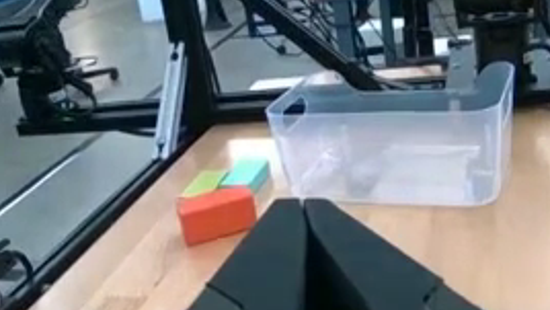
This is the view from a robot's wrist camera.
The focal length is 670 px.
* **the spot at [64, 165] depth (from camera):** 126.5 in
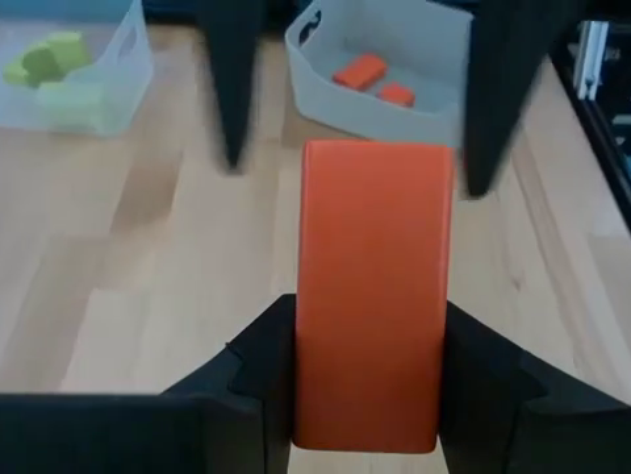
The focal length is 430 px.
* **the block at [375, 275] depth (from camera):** 3.4 in
